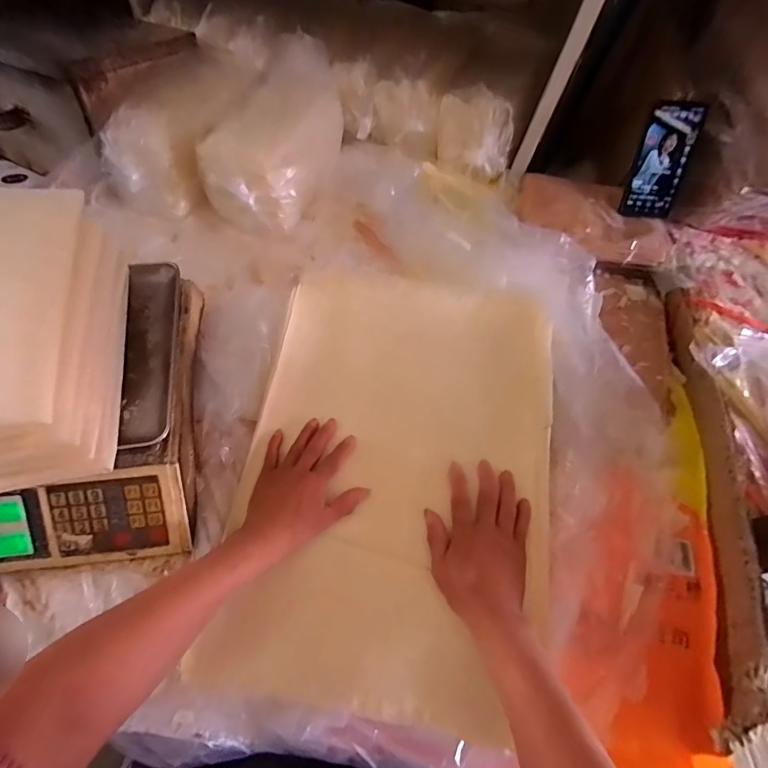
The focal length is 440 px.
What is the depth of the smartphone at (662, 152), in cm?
66.5
